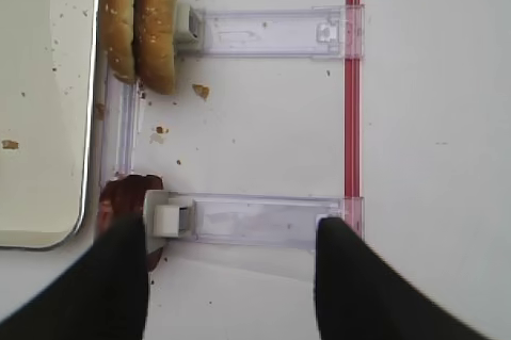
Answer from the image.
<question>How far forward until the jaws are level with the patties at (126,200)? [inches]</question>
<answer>approximately 7.2 inches</answer>
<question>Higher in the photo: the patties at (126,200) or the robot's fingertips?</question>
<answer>the patties at (126,200)</answer>
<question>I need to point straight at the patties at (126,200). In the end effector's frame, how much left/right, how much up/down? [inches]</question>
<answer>2.5 inches left / 3.8 inches down</answer>
